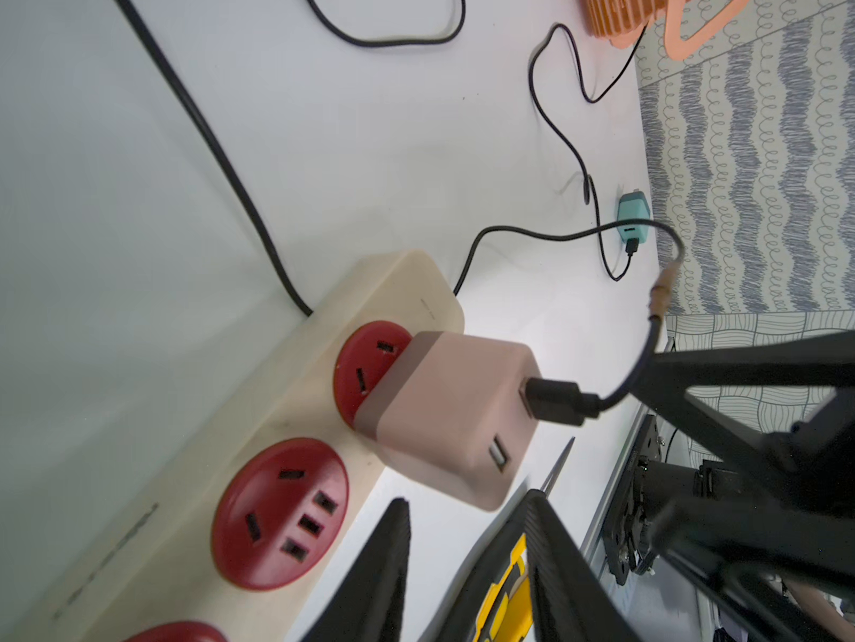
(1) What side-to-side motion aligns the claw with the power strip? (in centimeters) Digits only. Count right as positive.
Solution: -7.1
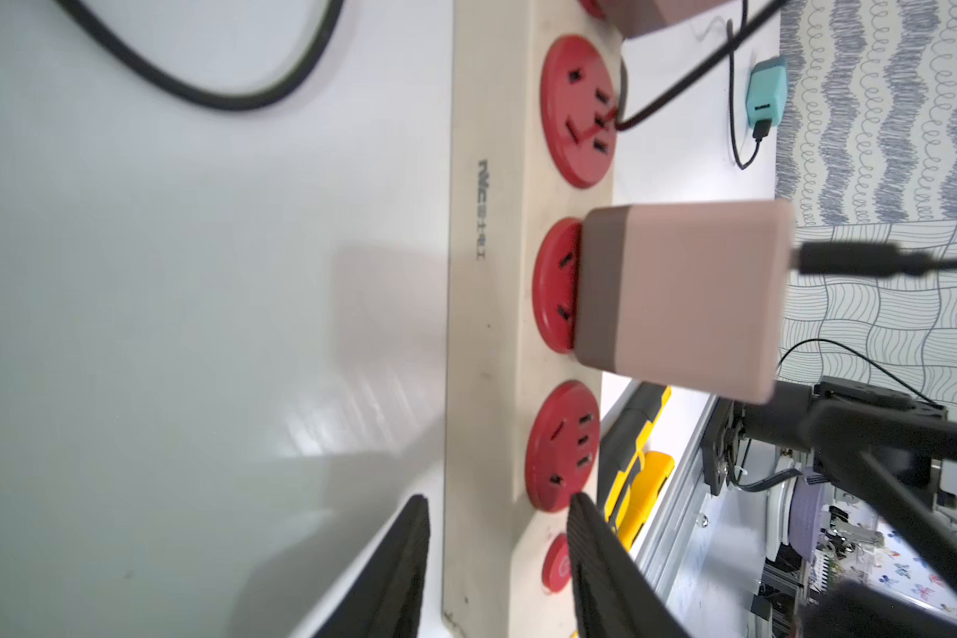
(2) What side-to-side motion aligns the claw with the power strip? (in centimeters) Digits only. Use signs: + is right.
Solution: 0.3
